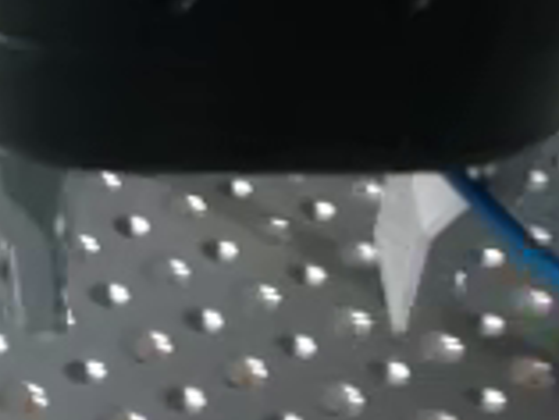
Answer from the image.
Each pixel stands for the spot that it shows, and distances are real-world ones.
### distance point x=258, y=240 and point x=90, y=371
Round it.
0.05 m

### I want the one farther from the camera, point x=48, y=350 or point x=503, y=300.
Point x=503, y=300

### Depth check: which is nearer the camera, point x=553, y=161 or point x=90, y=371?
Point x=90, y=371

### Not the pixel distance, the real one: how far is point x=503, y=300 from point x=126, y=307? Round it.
0.09 m

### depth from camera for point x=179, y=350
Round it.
0.21 m

